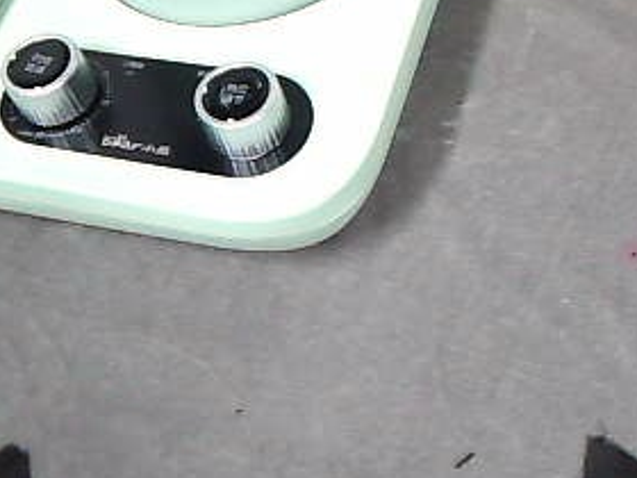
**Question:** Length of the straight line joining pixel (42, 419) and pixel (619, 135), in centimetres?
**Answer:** It comes to 26.2 centimetres.

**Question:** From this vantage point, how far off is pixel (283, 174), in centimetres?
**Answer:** It's about 38.1 centimetres away.

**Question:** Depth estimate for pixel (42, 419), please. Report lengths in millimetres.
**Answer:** Its depth is about 407 millimetres.

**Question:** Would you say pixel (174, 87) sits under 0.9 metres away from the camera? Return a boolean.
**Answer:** True

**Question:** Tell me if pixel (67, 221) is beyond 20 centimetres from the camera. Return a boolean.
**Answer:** True

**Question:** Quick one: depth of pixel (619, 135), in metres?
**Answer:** 0.428 metres.

